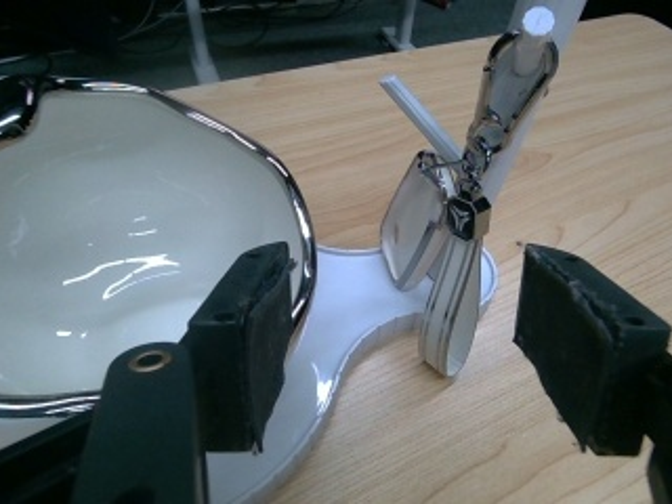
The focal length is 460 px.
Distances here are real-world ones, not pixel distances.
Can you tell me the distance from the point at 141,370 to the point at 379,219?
0.754ft

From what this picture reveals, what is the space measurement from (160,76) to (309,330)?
5.243 feet

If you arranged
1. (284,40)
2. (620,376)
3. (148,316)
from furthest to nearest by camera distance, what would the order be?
(284,40) → (148,316) → (620,376)

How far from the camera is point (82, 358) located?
0.193m

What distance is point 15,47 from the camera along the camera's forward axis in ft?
5.215

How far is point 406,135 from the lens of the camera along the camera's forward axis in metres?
0.342

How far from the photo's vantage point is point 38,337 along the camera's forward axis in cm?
18.1

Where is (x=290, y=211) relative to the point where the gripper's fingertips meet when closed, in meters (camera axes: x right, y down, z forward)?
(-0.033, -0.023, 0.066)

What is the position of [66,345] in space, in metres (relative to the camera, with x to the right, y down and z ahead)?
(-0.109, 0.038, 0.190)

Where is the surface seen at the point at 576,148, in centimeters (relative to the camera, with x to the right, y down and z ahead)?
(18.6, -8.1, 34.2)

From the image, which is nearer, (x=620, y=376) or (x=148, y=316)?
(x=620, y=376)

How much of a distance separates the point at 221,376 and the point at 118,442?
0.021 meters

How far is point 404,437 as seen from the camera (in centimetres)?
20.2

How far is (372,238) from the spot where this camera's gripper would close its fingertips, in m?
0.164

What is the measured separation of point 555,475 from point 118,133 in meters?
0.234

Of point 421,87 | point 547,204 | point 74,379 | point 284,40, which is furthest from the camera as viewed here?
point 284,40

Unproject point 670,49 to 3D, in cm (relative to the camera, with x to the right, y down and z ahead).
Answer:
(35.5, -21.5, 45.9)

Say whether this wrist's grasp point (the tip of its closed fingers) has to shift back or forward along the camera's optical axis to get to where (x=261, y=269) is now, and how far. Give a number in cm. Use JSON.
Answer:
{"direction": "back", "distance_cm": 2.5}

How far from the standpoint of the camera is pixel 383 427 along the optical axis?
20.5cm

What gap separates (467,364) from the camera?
0.740ft

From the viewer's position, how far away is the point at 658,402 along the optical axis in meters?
0.065

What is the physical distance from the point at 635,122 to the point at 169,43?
1741 mm

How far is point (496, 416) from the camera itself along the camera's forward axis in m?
0.209

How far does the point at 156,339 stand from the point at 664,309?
0.891 feet

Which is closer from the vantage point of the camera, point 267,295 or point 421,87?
point 267,295

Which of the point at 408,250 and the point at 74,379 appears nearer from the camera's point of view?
the point at 74,379

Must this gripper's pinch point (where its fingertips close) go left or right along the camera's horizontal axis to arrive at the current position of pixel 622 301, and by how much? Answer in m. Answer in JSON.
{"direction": "right", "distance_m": 0.032}
